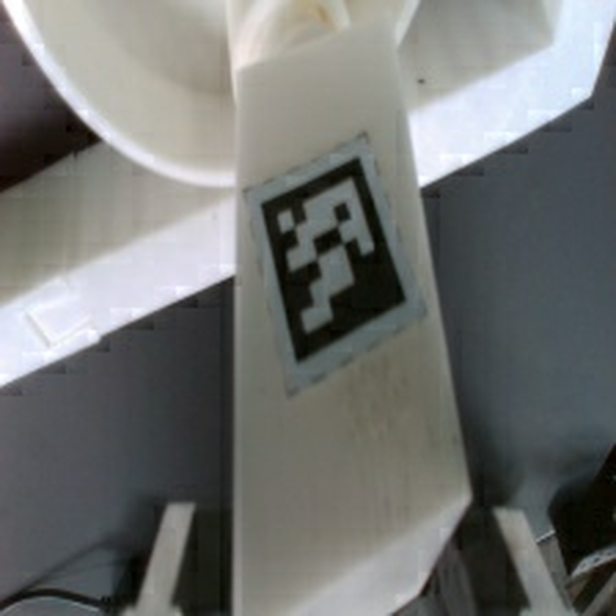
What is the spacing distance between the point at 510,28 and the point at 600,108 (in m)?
0.093

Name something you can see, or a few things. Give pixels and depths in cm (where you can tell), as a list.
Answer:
- seat [152,83]: 12.3 cm
- tagged leg [331,303]

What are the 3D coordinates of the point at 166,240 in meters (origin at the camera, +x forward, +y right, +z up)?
(0.134, -0.045, 0.011)

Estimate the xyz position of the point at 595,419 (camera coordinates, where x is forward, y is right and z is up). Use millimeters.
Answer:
(388, 252, -58)

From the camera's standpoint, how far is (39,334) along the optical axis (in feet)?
0.462

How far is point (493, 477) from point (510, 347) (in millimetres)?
140

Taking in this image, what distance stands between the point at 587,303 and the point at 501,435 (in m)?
0.101

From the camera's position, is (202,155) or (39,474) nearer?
(202,155)

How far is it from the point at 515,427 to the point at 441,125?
0.879 ft

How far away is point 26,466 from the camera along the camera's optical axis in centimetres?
23.2

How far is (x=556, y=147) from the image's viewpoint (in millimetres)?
202

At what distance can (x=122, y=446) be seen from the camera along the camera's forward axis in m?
0.243

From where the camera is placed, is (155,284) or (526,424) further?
(526,424)

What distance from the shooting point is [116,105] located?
0.113m

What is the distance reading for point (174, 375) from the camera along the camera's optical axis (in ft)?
0.730

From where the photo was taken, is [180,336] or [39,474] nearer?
[180,336]

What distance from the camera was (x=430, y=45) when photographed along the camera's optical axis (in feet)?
0.448

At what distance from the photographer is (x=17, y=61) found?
0.130m
